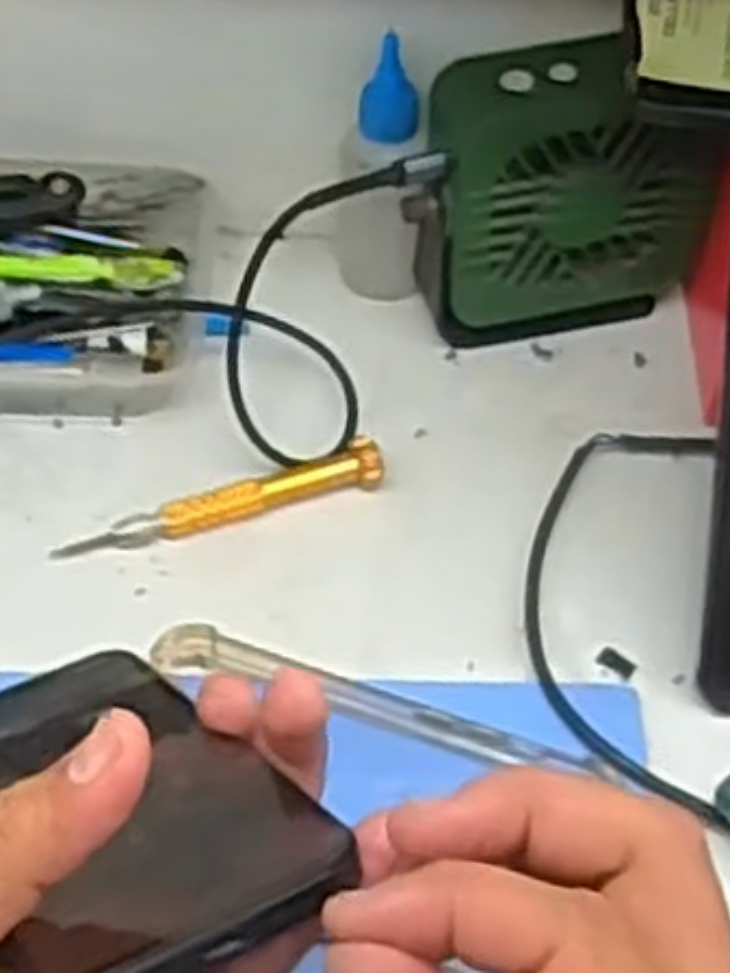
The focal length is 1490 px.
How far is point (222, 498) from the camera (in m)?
0.512
